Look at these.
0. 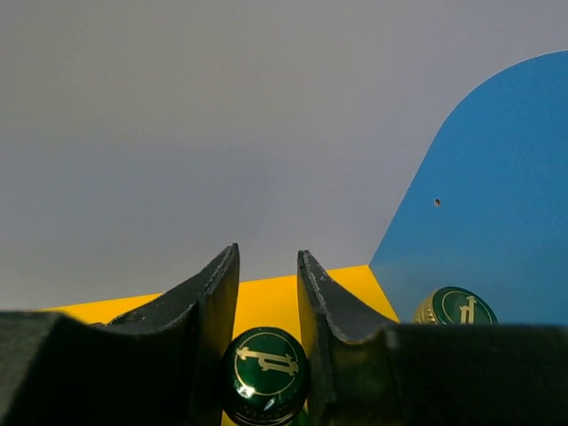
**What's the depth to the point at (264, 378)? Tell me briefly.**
Depth: 0.093 metres.

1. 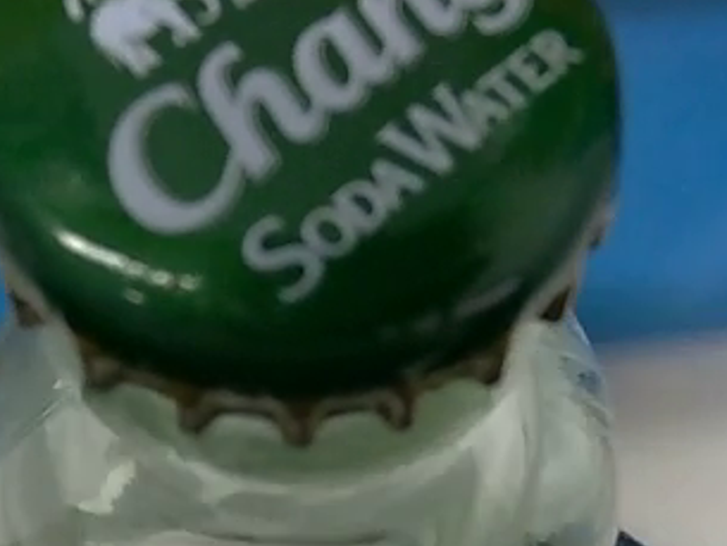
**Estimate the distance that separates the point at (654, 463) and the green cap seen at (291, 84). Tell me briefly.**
Estimated: 0.209 metres.

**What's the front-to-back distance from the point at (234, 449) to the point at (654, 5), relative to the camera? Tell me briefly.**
0.244 metres.

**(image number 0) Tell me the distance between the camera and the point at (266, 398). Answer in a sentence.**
The camera is 0.090 metres from the point at (266, 398).

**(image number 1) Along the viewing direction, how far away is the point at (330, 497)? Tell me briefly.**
0.065 metres from the camera.

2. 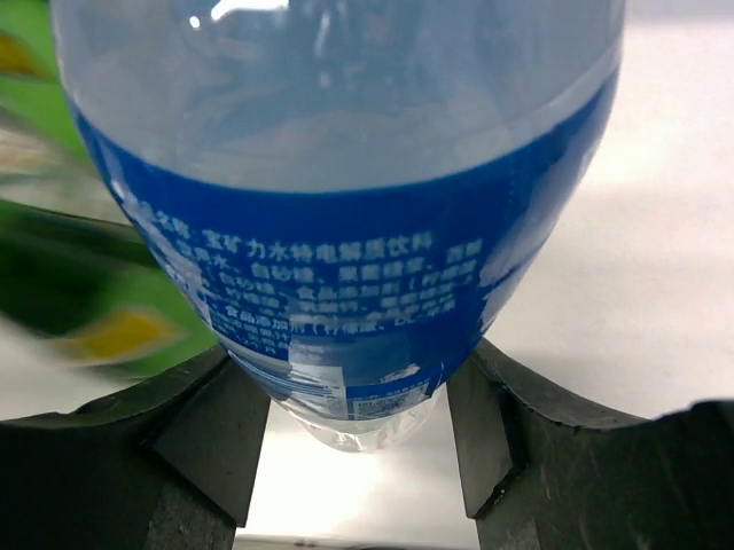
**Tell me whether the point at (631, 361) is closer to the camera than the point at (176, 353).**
nope

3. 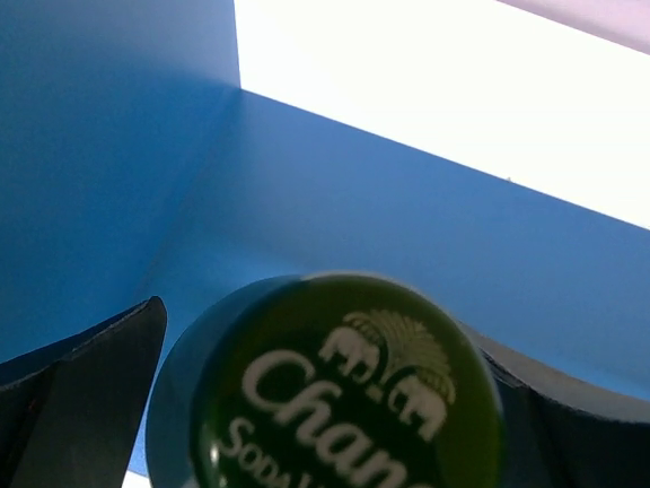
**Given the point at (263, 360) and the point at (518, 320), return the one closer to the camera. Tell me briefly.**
Going with the point at (263, 360).

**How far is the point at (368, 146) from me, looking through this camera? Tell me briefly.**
Roughly 0.246 metres from the viewpoint.

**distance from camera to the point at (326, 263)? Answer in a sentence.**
The depth is 0.218 metres.

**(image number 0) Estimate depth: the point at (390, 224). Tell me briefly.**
0.345 metres from the camera.

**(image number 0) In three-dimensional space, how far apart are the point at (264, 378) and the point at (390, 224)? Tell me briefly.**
Roughly 0.277 metres in a straight line.

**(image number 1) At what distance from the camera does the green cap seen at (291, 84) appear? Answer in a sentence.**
It's 0.060 metres away.

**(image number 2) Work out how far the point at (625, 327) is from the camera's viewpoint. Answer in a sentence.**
I'd say 0.240 metres.

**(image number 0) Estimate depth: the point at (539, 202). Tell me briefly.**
Close to 0.206 metres.

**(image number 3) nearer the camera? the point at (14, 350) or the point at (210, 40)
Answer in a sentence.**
The point at (14, 350) sits closer.

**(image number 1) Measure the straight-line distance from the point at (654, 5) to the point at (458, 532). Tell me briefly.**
approx 0.269 metres

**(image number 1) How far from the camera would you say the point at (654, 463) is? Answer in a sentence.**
It's 0.243 metres away.

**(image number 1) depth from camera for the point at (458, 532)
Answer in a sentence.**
It's roughly 0.072 metres from the lens.

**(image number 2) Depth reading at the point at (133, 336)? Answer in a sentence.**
It's 0.159 metres away.

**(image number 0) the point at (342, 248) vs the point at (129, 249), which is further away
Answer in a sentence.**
The more distant is the point at (342, 248).

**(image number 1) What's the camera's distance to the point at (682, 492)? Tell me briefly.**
Roughly 0.239 metres from the viewpoint.

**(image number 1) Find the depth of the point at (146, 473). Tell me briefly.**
Maybe 0.067 metres.

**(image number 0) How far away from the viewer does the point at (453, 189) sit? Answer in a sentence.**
That's 0.266 metres.

